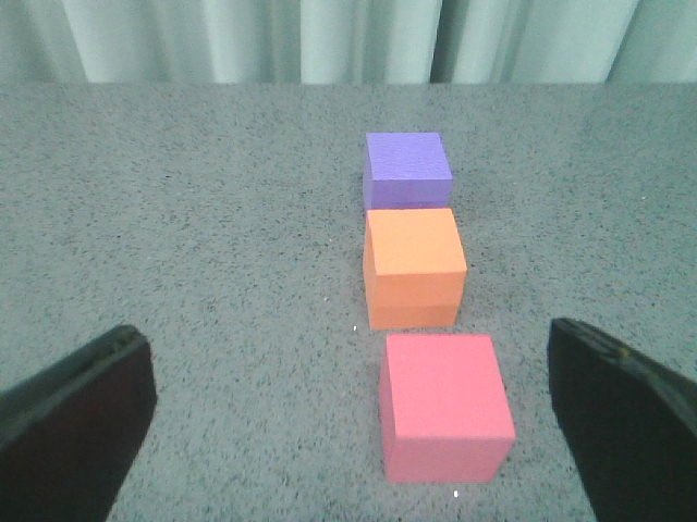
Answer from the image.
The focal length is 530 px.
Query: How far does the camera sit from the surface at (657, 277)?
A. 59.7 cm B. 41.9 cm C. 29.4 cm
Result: B
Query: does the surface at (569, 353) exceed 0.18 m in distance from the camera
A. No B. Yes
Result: A
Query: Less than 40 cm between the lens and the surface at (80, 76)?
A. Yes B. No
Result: B
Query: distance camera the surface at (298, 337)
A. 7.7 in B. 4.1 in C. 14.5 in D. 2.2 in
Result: C
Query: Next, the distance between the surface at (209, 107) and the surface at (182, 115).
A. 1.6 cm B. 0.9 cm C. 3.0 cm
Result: C
